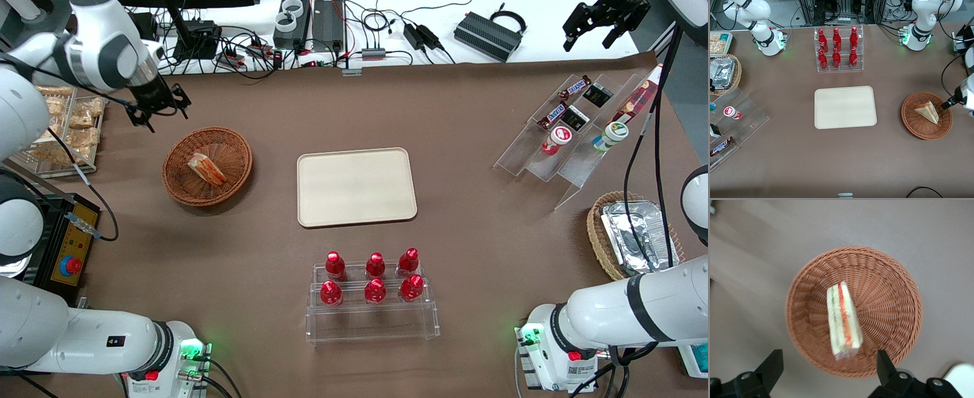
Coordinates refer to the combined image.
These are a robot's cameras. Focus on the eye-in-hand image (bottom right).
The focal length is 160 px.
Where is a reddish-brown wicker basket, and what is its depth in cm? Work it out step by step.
Position in the image: (891, 303)
Opposite edges: (793, 341), (914, 282)
Span in pixels = √((914 - 793)² + (341 - 282)²) = 135 px
Real span ≈ 29.0 cm
Depth = focal length · real span / span in pixels = 160 · 29.0 / 135 = 34.4 cm
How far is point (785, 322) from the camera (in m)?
0.42
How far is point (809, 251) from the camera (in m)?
0.38
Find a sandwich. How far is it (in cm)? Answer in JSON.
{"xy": [843, 321], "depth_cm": 30.1}
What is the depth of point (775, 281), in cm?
40.0
